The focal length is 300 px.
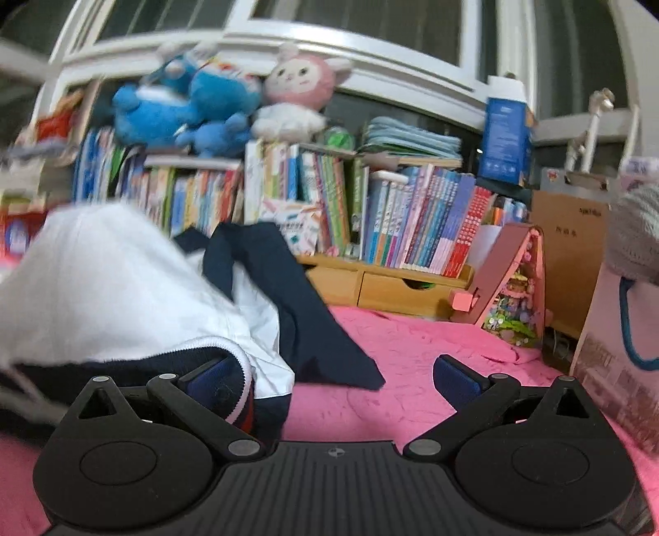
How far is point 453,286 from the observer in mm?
601

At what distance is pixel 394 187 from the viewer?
0.56 m

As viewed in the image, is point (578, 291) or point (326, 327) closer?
point (326, 327)

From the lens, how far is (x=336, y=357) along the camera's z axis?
0.28m

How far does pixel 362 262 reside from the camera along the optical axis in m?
0.58

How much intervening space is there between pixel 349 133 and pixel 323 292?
0.36 meters

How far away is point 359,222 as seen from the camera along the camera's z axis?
601mm

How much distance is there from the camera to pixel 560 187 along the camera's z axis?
45.9 centimetres

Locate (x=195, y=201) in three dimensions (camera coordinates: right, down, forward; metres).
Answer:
(-0.267, -0.158, 0.526)

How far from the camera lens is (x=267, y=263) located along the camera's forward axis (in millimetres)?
245

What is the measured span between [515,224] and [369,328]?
1.070ft

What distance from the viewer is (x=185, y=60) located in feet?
1.40

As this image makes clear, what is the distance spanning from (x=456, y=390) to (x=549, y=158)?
814 mm

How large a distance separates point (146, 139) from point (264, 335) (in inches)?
19.23

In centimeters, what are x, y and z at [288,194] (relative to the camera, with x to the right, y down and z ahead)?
(-9.3, -17.4, 57.7)

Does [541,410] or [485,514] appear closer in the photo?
[485,514]

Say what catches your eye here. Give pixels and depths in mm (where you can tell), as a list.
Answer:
- white-edged hem (231, 359)
- paper bag (618, 330)
- jacket (107, 289)
- navy sleeve (305, 322): 259 mm
- pink toy house (515, 289): 479 mm

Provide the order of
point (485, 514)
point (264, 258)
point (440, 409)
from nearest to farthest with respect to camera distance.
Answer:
point (485, 514) → point (264, 258) → point (440, 409)
